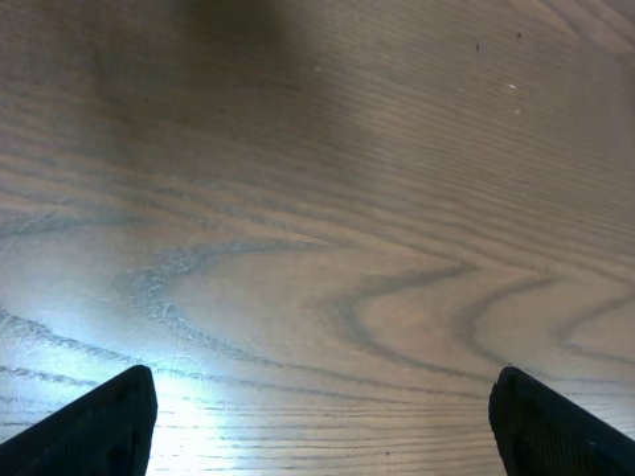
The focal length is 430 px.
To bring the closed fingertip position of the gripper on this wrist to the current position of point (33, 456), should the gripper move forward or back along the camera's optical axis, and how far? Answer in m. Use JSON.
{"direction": "back", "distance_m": 0.036}

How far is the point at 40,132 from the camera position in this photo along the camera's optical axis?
0.641 feet

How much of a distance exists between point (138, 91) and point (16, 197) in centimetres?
7.4

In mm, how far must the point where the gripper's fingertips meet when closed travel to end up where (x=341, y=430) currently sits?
191

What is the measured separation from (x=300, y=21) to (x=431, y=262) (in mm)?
165

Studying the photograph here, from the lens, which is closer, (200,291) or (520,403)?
(520,403)

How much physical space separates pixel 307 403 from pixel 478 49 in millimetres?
251

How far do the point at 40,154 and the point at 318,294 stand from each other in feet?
0.513

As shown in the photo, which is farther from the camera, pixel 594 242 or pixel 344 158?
pixel 594 242

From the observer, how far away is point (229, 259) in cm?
23.2

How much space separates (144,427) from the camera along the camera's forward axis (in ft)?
0.301

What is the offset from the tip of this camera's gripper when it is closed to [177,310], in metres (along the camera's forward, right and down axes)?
(0.129, -0.072, 0.004)

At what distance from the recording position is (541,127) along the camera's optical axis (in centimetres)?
30.6

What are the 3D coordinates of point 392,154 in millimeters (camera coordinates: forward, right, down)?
(263, 46, -51)

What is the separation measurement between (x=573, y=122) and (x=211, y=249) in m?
0.279

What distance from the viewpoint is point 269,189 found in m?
0.237

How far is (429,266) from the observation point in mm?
280

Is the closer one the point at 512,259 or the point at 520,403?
the point at 520,403

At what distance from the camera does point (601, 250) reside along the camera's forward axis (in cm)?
34.0

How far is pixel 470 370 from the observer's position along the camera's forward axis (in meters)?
0.299

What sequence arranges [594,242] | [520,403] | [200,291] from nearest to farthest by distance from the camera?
1. [520,403]
2. [200,291]
3. [594,242]

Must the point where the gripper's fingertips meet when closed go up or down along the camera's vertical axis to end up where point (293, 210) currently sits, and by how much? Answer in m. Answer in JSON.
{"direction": "up", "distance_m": 0.049}

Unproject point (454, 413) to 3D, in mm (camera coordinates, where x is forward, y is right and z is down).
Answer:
(297, 95, 122)

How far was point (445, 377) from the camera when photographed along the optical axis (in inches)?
11.50

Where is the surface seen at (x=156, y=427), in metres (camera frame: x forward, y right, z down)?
(0.225, -0.085, 0.100)

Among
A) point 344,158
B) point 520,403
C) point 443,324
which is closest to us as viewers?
point 520,403

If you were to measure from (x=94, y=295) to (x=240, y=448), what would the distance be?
0.384 ft
